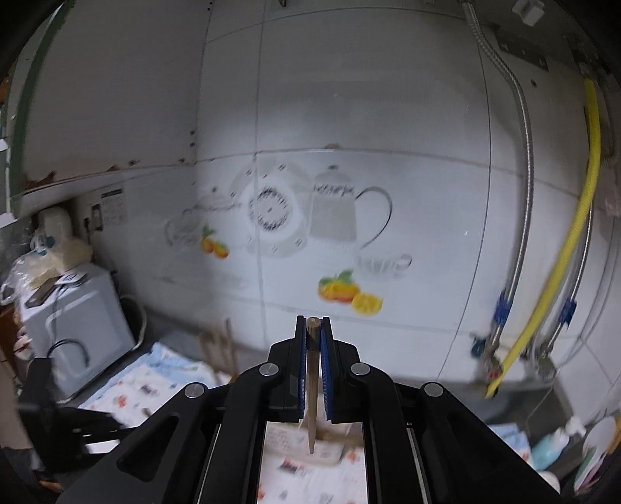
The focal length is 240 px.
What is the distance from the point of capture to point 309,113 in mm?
279

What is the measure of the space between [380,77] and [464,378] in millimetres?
506

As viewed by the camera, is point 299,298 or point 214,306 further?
point 214,306

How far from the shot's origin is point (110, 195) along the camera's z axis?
1.552ft

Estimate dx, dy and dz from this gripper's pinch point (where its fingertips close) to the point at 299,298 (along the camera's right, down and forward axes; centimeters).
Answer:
(-1.7, 1.9, 25.1)

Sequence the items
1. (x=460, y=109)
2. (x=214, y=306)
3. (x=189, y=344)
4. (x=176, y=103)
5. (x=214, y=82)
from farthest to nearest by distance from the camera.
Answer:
(x=189, y=344), (x=214, y=306), (x=214, y=82), (x=176, y=103), (x=460, y=109)

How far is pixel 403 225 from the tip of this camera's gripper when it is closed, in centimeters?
22.1

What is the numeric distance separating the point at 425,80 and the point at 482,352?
408mm

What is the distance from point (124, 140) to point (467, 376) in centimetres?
65.7

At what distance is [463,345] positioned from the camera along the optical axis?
0.317 m

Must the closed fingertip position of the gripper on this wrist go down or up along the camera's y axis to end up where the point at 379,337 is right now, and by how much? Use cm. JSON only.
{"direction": "down", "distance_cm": 8.2}

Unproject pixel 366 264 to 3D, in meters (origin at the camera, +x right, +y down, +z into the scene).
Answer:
(0.078, 0.001, 0.327)

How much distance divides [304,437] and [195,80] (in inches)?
23.28

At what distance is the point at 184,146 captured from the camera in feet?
1.056

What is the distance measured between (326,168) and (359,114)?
88mm

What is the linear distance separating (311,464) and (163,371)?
16.50 inches

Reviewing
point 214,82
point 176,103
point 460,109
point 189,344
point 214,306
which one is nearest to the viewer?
point 460,109

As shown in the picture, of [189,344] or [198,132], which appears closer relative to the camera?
[198,132]

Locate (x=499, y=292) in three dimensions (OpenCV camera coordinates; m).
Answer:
(0.282, 0.043, 0.272)

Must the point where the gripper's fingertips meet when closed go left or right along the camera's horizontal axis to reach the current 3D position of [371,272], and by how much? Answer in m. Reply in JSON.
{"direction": "right", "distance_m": 0.085}

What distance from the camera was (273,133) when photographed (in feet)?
0.991

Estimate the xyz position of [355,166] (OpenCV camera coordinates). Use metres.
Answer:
(0.059, -0.125, 0.287)

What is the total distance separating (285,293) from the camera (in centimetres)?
38.6

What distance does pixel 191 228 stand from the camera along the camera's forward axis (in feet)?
1.327

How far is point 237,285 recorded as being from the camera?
413 mm

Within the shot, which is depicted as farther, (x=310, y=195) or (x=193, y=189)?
(x=193, y=189)

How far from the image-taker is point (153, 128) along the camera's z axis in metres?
0.250
